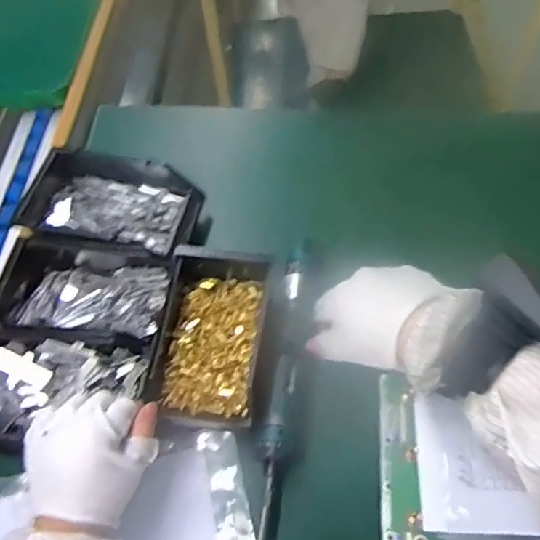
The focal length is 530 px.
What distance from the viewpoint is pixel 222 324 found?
56.8 cm

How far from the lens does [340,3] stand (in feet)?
4.709

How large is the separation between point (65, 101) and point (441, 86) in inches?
52.33

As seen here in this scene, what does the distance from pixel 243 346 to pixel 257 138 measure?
1.677 feet

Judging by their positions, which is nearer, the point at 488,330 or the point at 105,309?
the point at 488,330

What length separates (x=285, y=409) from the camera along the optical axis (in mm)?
512

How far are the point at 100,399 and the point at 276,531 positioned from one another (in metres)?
0.202

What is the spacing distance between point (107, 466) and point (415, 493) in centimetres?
23.8

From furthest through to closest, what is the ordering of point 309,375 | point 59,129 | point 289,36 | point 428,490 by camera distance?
point 289,36 > point 59,129 > point 309,375 > point 428,490

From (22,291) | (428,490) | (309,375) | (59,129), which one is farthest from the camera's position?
(59,129)

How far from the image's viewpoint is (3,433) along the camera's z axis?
0.502 metres

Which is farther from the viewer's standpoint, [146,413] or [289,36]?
[289,36]

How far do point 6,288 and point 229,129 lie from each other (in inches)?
18.66

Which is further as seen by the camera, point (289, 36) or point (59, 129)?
point (289, 36)

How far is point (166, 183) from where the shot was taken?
0.657m

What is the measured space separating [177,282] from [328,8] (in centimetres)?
115.2

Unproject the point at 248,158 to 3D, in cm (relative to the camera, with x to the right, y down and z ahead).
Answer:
(-3.7, -20.0, 96.7)

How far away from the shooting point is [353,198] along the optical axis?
1.006m

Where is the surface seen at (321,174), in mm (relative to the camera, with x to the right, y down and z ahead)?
(99, -178, 1006)

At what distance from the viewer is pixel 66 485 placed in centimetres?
43.3

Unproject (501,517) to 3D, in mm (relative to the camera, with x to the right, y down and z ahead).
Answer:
(150, 160, 332)

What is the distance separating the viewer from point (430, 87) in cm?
174.1

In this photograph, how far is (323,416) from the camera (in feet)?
1.703
